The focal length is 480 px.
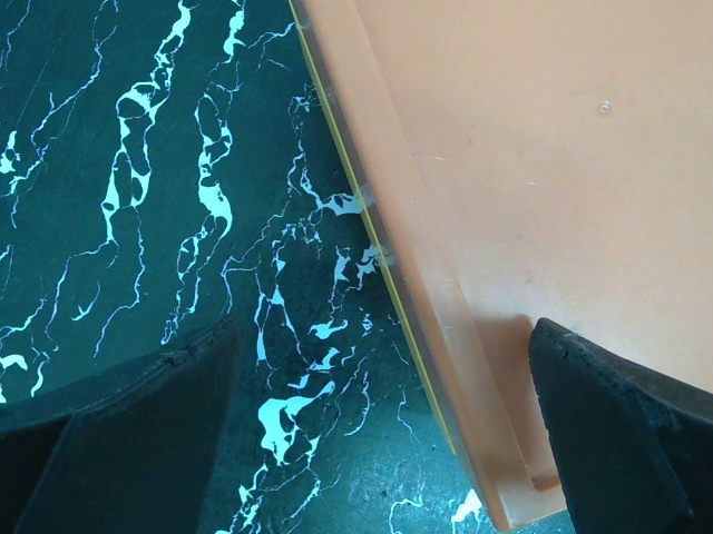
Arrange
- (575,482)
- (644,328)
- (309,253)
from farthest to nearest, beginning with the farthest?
1. (309,253)
2. (644,328)
3. (575,482)

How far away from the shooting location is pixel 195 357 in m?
0.12

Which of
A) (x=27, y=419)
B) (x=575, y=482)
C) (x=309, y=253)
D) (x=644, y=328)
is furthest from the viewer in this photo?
(x=309, y=253)

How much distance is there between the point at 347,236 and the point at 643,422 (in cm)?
22.9

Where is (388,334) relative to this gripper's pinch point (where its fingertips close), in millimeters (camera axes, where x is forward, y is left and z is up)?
(144, -11, -22)

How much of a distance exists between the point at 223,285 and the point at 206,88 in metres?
0.12

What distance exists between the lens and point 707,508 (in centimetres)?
6.4

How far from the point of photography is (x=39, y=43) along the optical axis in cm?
31.0

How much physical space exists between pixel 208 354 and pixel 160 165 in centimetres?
21.2

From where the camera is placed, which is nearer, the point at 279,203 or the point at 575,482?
the point at 575,482

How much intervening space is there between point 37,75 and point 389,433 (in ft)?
1.01

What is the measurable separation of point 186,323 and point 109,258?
61mm

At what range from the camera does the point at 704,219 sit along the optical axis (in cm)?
14.8

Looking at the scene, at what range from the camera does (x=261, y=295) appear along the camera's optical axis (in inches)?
11.67

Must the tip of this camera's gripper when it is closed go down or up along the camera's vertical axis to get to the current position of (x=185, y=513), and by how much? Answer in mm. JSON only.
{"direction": "down", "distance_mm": 38}

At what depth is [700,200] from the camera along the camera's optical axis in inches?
5.85

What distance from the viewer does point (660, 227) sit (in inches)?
5.83

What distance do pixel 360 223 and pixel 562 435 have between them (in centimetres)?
19.9

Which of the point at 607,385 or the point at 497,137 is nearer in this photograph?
the point at 607,385

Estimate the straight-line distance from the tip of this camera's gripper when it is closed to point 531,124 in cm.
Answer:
8.1

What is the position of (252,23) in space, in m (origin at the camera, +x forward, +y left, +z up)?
(0.307, 0.065, 0.153)

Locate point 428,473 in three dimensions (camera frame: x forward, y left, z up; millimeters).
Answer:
(287, -44, -125)

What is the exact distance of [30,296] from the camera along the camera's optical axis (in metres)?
0.30

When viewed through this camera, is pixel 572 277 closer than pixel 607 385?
No

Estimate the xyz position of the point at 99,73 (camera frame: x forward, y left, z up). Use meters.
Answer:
(0.308, 0.158, 0.119)

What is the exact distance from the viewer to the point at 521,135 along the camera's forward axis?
0.15 m

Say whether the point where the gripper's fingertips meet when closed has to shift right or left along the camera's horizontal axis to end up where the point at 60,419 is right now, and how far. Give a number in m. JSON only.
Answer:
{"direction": "left", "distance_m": 0.053}
